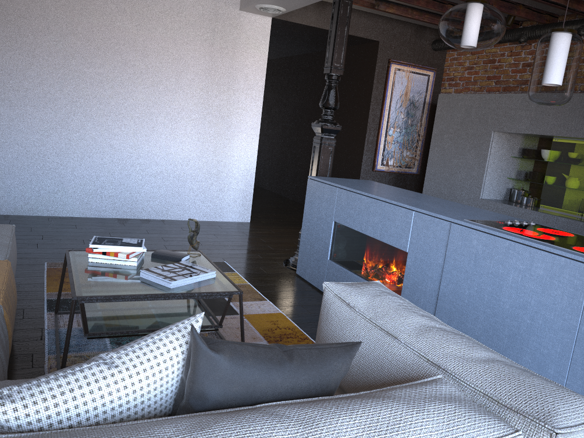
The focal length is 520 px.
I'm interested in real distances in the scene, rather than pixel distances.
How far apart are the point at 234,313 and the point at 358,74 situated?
4.74 metres

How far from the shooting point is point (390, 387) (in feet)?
4.02

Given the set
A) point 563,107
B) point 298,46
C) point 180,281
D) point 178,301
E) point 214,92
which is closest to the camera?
point 180,281

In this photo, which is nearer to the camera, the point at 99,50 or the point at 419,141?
the point at 99,50

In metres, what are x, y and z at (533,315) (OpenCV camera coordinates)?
(1.05, 0.42, 2.25)

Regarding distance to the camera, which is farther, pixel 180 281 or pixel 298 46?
pixel 298 46

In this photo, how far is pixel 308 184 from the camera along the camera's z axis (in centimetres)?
418

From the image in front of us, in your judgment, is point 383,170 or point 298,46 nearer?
point 383,170

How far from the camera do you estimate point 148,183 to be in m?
5.75

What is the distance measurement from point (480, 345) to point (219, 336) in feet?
5.65

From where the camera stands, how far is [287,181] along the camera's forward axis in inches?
353

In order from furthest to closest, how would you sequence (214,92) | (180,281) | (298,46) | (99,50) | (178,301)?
(298,46) → (214,92) → (99,50) → (178,301) → (180,281)

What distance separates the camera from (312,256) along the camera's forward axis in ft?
13.4

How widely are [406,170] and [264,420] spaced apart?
6.48m

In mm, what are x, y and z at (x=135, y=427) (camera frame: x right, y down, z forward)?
(-281, 374, 921)

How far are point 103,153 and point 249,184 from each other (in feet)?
5.57

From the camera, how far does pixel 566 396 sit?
1214mm

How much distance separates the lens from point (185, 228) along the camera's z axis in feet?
18.4

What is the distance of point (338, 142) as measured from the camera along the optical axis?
24.4ft

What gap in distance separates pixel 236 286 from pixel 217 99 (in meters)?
3.79

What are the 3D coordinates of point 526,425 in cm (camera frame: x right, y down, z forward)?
(52, 46, 114)

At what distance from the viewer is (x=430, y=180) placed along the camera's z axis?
20.6 feet

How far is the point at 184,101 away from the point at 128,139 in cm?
75
